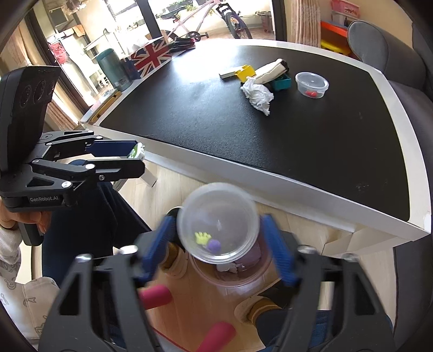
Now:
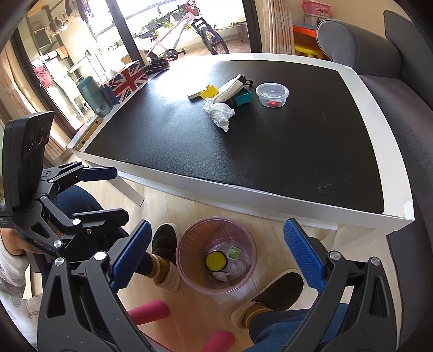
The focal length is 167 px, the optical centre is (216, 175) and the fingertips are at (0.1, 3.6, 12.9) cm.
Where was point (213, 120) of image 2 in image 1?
[252, 101]
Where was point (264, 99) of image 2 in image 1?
[304, 88]
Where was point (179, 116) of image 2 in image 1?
[211, 94]
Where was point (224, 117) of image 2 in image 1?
[265, 99]
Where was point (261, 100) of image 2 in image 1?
[300, 89]
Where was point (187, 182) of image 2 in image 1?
[220, 165]
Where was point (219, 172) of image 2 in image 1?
[260, 158]
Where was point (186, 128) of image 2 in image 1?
[220, 107]
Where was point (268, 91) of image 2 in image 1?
[308, 80]
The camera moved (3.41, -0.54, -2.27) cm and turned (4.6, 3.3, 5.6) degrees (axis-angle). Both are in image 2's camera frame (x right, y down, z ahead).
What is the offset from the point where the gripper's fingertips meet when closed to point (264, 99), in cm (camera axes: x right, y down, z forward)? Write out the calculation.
Same point in image 1: (304, 88)
Lens distortion: too large to triangulate
Estimated depth ≈ 26.1 cm
Right of the camera ≈ 8.4 cm
Down from the camera ≈ -13.2 cm
Offset = (right, down, depth) - fingertips = (8.4, -13.2, 26.1) - (0.1, 3.6, 12.9) = (8.3, -16.8, 13.2) cm
Between the fingers? no
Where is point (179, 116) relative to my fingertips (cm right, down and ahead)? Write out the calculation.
Same point in image 1: (211, 94)
Lens distortion: too large to triangulate
Estimated depth ≈ 31.5 cm
Right of the camera ≈ -7.5 cm
Down from the camera ≈ -12.0 cm
Offset = (right, down, depth) - fingertips = (-7.5, -12.0, 31.5) - (0.1, 3.6, 12.9) = (-7.6, -15.6, 18.6) cm
Between the fingers? no
